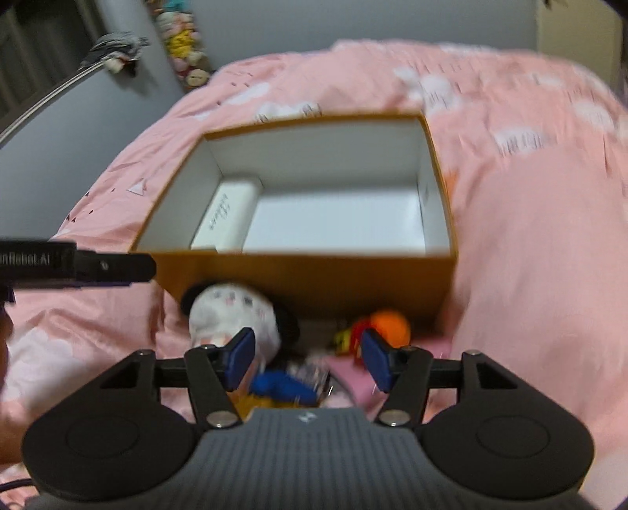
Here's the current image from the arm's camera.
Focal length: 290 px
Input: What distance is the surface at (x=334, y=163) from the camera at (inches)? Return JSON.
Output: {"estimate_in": 15.3}
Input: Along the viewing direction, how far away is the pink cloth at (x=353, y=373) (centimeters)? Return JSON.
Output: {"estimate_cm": 21.9}
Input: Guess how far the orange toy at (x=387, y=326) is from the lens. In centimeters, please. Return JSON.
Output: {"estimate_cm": 22.2}
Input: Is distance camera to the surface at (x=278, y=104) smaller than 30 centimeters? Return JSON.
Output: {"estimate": false}
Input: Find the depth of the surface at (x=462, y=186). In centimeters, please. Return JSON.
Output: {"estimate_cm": 34.3}
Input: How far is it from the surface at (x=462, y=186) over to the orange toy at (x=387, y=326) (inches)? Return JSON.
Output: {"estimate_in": 9.5}
